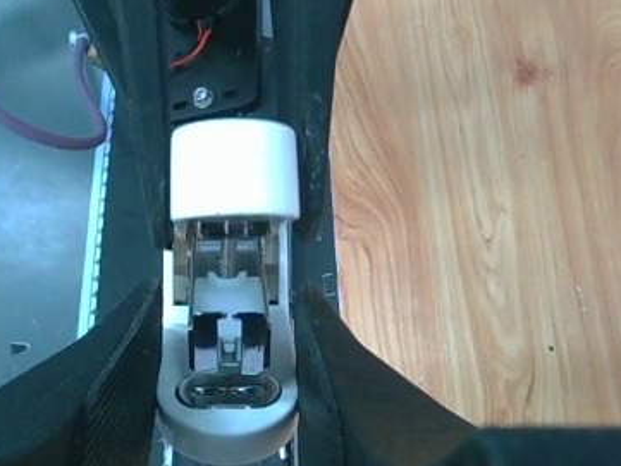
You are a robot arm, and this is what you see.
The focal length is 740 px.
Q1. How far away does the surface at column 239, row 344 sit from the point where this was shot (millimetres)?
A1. Roughly 125 mm

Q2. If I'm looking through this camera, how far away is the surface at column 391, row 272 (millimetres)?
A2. Roughly 394 mm

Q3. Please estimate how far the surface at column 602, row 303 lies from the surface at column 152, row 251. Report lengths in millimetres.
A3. Roughly 247 mm

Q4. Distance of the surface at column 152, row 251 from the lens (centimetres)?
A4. Roughly 43.9 cm

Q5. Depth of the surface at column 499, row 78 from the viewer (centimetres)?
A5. Roughly 41.8 cm

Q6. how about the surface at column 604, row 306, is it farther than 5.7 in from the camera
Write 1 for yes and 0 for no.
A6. 1

